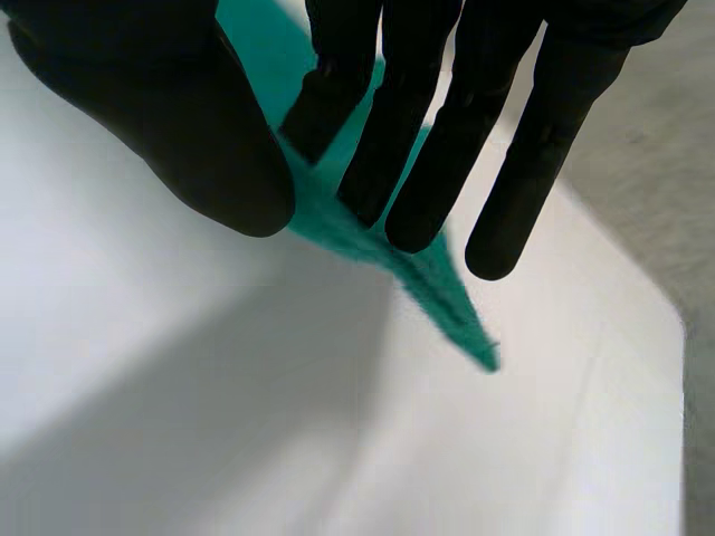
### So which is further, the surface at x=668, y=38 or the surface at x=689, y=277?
the surface at x=689, y=277

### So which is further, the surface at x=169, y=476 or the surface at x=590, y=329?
the surface at x=590, y=329

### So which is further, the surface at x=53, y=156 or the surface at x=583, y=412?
the surface at x=583, y=412

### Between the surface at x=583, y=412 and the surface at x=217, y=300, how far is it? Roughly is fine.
34 centimeters

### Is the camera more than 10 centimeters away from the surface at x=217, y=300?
yes

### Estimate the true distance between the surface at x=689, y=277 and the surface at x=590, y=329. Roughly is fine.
27 centimeters

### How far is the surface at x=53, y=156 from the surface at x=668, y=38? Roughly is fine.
62 centimeters

